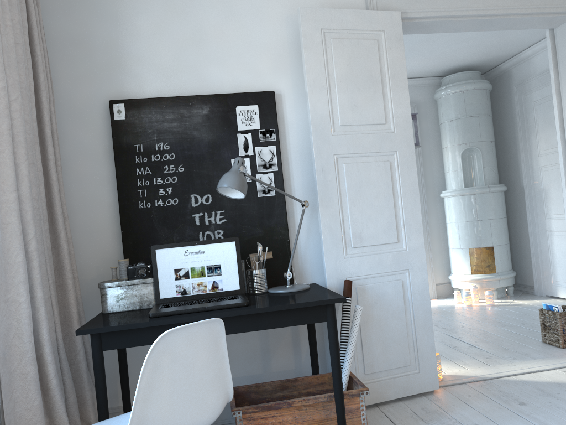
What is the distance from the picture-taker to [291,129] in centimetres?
297

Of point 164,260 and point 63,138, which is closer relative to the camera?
point 164,260

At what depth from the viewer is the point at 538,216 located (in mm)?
5648

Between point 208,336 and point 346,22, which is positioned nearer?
point 208,336

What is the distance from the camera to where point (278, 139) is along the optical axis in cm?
290

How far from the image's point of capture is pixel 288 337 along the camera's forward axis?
294cm

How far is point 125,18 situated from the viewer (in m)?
2.84

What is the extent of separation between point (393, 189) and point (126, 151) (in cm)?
158

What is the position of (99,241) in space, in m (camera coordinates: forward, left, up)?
(2.79, 1.05, -0.11)

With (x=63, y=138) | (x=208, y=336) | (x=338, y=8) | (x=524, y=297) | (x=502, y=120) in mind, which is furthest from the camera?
(x=502, y=120)

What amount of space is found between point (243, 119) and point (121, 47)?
32.1 inches

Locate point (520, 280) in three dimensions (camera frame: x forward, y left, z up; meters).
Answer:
(6.18, -2.99, -0.74)

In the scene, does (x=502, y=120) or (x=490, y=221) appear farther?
(x=502, y=120)

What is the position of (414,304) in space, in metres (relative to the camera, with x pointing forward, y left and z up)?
(2.96, -0.80, -0.50)

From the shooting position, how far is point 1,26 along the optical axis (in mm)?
2063

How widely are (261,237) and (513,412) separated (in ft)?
5.42

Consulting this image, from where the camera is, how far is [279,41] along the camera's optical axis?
9.76 ft

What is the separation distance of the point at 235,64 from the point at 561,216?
4.13 metres

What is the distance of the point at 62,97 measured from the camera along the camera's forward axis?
2783 millimetres

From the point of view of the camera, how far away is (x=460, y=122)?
19.2ft

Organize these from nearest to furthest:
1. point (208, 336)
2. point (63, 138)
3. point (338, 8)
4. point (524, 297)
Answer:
point (208, 336)
point (63, 138)
point (338, 8)
point (524, 297)

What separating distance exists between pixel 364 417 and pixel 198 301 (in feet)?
3.23

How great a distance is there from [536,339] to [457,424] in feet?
5.96
